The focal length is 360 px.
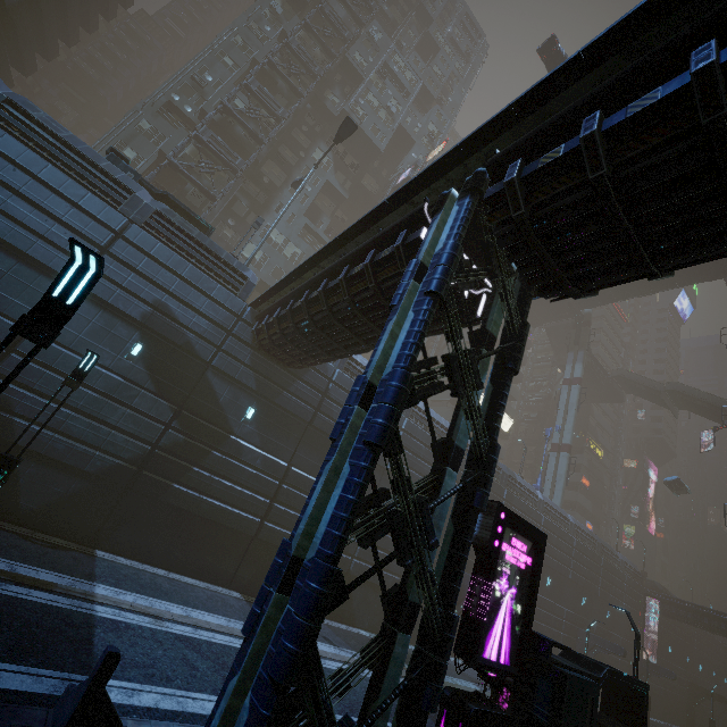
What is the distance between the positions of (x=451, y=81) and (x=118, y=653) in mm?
72339

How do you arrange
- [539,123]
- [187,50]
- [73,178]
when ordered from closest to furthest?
[539,123]
[73,178]
[187,50]

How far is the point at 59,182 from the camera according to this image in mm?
14555

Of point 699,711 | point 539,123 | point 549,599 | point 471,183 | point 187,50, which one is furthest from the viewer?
point 187,50

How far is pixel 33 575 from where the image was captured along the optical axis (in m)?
9.84

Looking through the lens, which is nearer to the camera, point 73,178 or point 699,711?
point 73,178

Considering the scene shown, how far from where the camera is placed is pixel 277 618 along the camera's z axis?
5.09 metres

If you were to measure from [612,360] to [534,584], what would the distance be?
7508cm

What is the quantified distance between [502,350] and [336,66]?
47.7 m

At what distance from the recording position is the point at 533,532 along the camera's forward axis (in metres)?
9.06

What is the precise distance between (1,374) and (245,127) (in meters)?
29.4

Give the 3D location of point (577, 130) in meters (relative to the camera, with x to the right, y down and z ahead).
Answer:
(3.65, -3.98, 6.19)

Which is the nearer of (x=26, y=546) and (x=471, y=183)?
(x=471, y=183)

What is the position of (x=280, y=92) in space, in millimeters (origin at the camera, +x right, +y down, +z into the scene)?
(-8362, -27134, 36406)

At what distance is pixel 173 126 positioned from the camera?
3228 centimetres

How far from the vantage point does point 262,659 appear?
4.55 meters

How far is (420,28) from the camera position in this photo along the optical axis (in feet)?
178

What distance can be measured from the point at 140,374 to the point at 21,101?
11.8m

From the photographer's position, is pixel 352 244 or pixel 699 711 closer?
pixel 352 244

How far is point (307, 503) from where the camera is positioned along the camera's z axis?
580 cm

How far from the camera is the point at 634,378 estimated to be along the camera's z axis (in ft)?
172

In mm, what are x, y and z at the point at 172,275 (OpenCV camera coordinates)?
(-8721, -4011, 16562)

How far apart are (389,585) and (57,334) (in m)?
22.2
